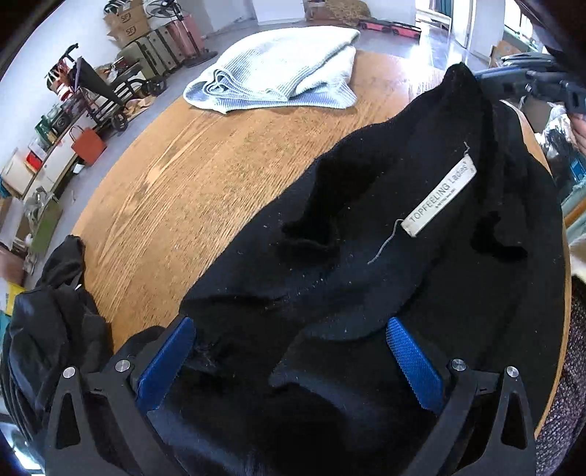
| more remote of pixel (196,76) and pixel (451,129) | Pixel (196,76) |
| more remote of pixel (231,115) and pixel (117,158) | Pixel (117,158) |
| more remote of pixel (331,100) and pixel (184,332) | Pixel (331,100) |
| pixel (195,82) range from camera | 27.5 centimetres |
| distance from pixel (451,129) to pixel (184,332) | 19.5 centimetres |
